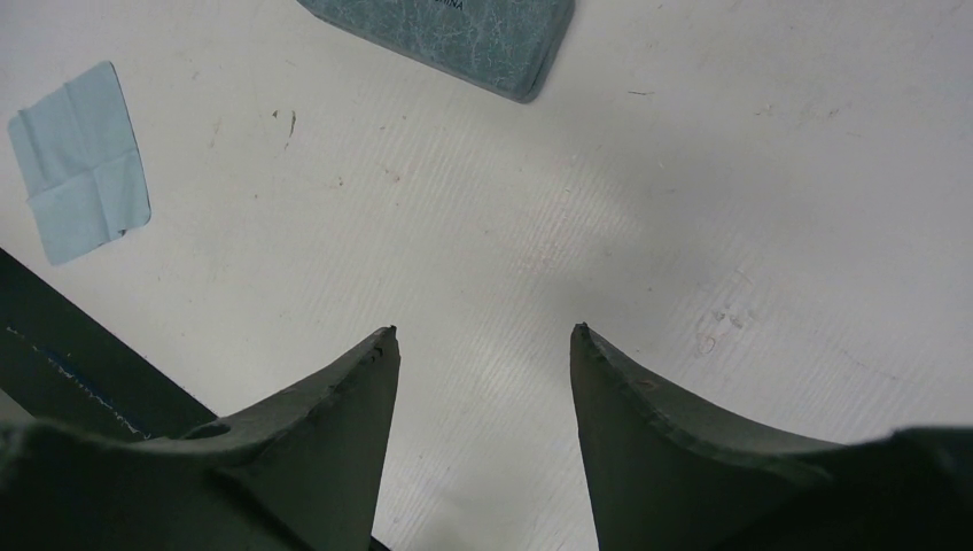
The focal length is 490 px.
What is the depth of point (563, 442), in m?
0.303
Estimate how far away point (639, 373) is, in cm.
10.1
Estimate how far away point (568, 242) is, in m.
0.292
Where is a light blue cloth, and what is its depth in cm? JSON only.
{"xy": [72, 138], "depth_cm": 41.1}
